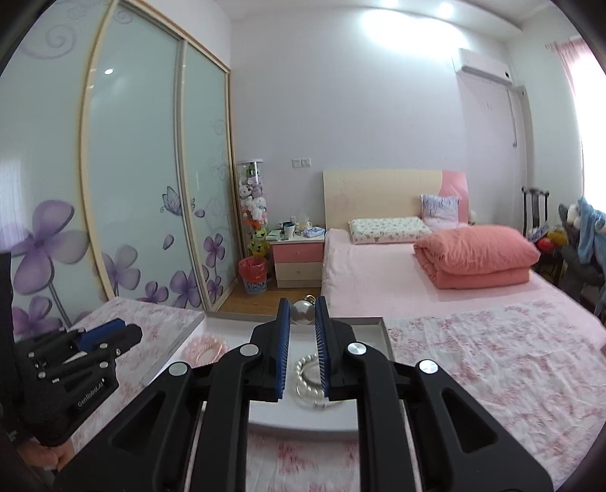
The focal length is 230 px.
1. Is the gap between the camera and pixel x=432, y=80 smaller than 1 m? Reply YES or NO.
NO
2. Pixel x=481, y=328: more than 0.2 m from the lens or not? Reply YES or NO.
YES
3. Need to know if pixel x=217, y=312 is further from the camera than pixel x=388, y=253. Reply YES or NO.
NO
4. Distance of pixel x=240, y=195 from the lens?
2.08 m
